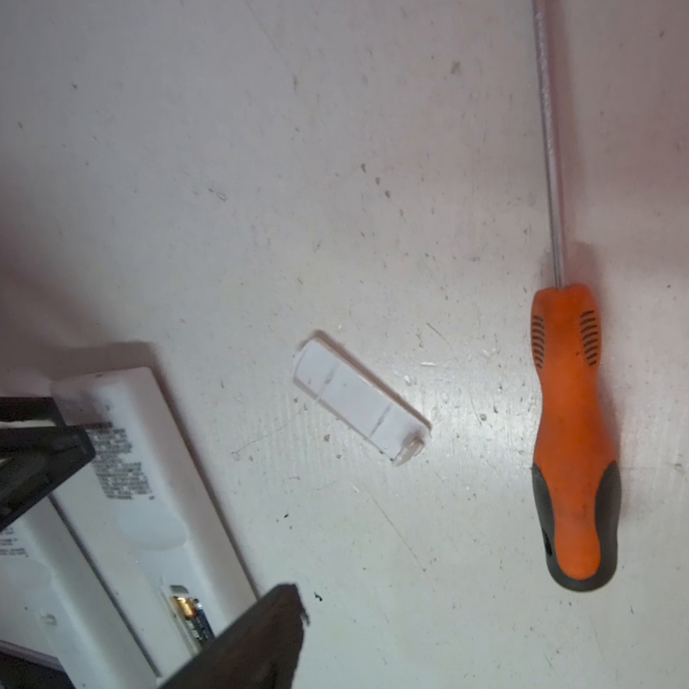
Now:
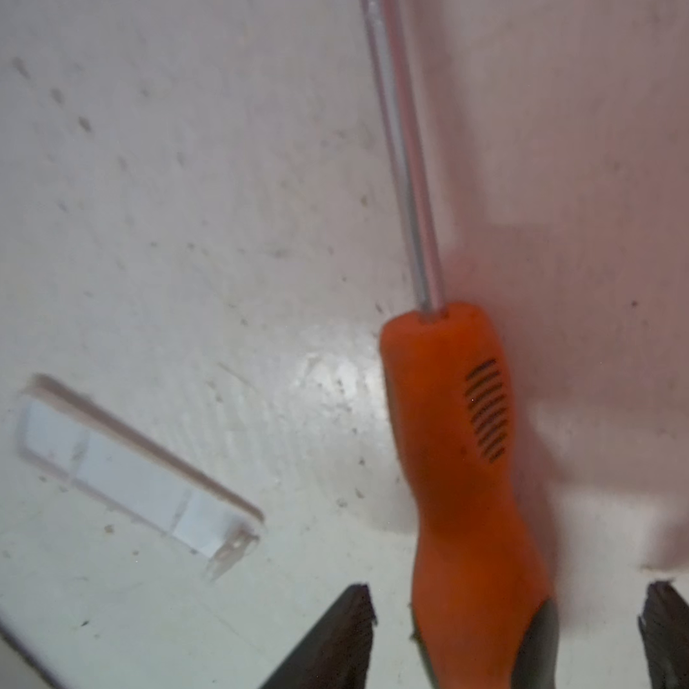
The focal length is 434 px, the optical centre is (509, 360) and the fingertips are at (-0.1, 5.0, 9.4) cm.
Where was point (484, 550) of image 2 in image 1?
[583, 417]
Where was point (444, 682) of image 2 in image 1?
[554, 496]
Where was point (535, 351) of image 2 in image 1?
[612, 313]
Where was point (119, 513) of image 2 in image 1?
[339, 423]
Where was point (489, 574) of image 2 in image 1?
[585, 433]
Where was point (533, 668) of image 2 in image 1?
[608, 499]
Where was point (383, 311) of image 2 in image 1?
[527, 291]
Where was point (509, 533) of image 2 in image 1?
[597, 411]
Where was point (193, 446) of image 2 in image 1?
[398, 376]
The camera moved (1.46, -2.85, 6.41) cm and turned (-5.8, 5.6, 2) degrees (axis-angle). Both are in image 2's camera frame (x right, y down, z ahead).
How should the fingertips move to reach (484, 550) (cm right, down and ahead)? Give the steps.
Same point in image 1: (583, 417)
Lens distortion: small
Corrected for the turn = (583, 417) rotated by (5.8, -5.6, -2) degrees = (541, 370)
Parallax in y = 370 − 550 = -180 px
Pixels from centre = 370 − 360 = 10 px
Depth = (focal length × move down − pixels from centre × move ahead) / parallax = (434 × (-2.85) − 10 × 6.41) / (-180) = (-1236.9 − 64.1) / (-180) = -1301 / (-180) = 7.2 cm
Right of the camera ≈ -0.4 cm
Down from the camera ≈ 3.0 cm
From the fingertips = (right, down, depth) − fingertips = (-0.4, 3.0, 7.2) − (-0.1, 5.0, 9.4) = (-0.3, -2.0, -2.2) cm
Would the fingertips close on that exact spot? no
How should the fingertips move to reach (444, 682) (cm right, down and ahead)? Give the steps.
Same point in image 1: (554, 496)
Lens distortion: small
Corrected for the turn = (554, 496) rotated by (5.8, -5.6, -2) degrees = (515, 448)
Parallax in y = 448 − 682 = -234 px
Pixels from centre = 448 − 360 = 88 px
Depth = (focal length × move down − pixels from centre × move ahead) / parallax = (434 × (-2.85) − 88 × 6.41) / (-234) = (-1236.9 − 564.08) / (-234) = -1800.98 / (-234) = 7.7 cm
Right of the camera ≈ -1.1 cm
Down from the camera ≈ 5.3 cm
From the fingertips = (right, down, depth) − fingertips = (-1.1, 5.3, 7.7) − (-0.1, 5.0, 9.4) = (-1.0, 0.3, -1.7) cm
Would the fingertips close on that exact spot? yes
